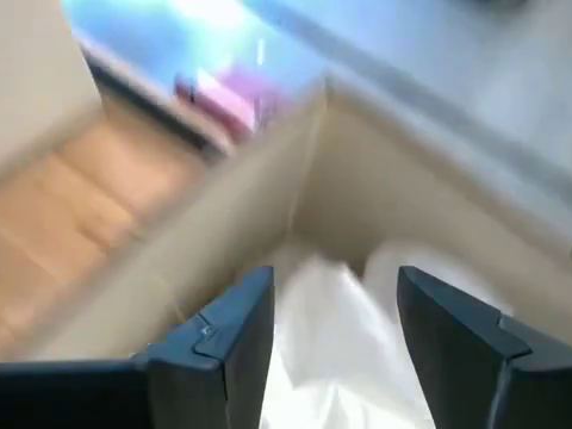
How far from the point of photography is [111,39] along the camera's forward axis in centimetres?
53.0

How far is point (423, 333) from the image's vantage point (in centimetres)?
8.6

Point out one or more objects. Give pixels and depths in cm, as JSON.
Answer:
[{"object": "box", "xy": [420, 191], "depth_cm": 23.8}]

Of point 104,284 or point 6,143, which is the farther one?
point 6,143

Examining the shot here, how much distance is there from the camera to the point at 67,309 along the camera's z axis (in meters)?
0.170

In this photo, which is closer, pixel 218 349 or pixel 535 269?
pixel 218 349

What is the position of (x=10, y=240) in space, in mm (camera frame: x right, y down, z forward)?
(-260, 24, 377)

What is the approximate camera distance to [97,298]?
18.6 centimetres

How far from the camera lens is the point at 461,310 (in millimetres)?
75

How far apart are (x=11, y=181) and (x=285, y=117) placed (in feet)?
1.104

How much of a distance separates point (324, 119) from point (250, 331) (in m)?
0.200

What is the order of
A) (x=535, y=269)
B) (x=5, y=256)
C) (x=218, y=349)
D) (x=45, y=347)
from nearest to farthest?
(x=218, y=349), (x=45, y=347), (x=535, y=269), (x=5, y=256)

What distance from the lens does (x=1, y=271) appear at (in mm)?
362

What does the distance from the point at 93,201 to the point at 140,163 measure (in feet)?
0.211

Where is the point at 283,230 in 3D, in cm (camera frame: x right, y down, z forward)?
(-0.2, 1.6, 37.9)

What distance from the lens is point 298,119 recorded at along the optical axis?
22.8cm

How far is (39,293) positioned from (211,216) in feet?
0.754

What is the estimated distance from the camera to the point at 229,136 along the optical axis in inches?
18.48
